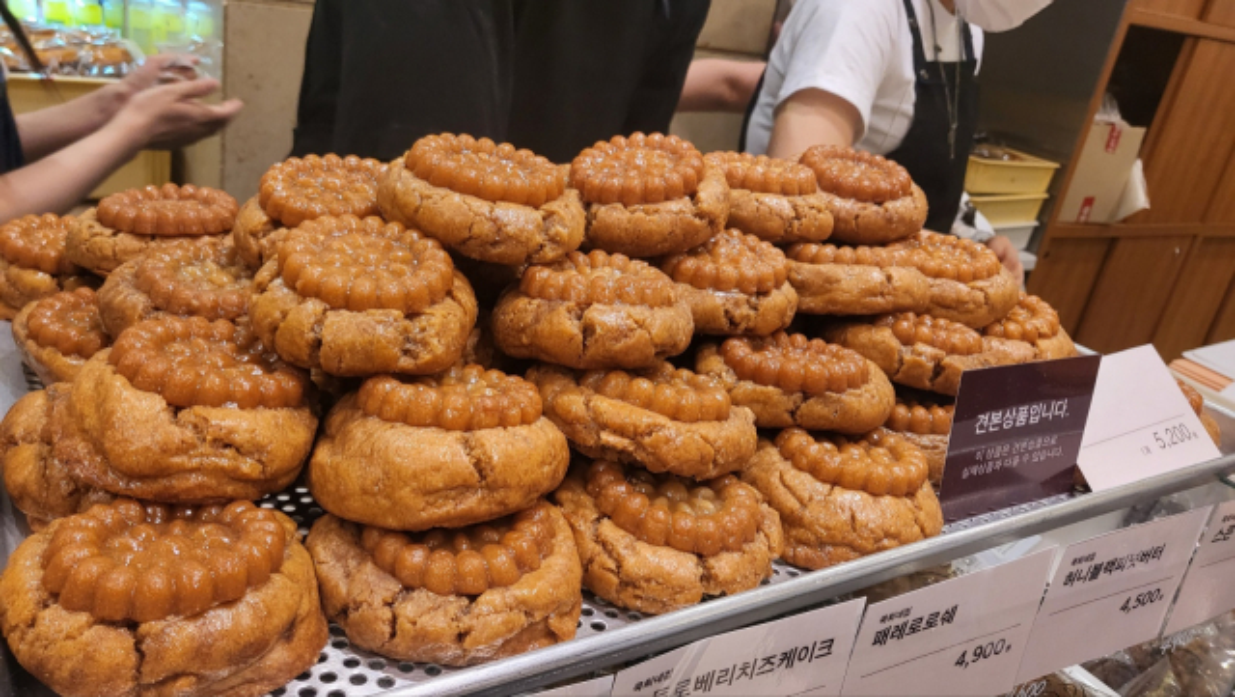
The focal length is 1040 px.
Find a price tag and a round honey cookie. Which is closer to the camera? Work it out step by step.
Price tag: at (1110, 591), depth ≈ 40.2 cm
Round honey cookie: at (452, 585), depth ≈ 31.9 cm
Compare the depths: 31.9 < 40.2
Closer: round honey cookie
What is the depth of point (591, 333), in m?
0.35
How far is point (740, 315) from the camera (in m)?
0.39
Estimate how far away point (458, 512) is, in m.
0.32
